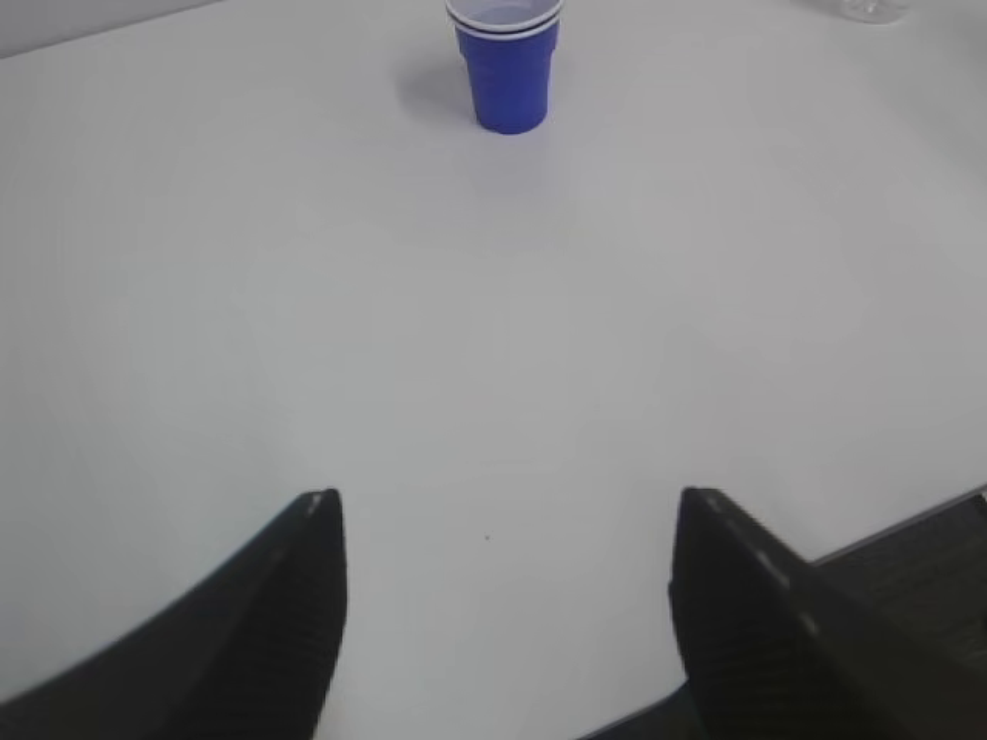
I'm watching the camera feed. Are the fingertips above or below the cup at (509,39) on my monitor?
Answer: Below.
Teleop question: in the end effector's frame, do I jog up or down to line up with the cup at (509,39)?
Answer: Up.
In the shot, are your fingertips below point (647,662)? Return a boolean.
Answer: False.
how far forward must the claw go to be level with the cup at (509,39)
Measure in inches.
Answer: 15.0 in.
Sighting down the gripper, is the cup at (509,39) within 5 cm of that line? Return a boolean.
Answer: False
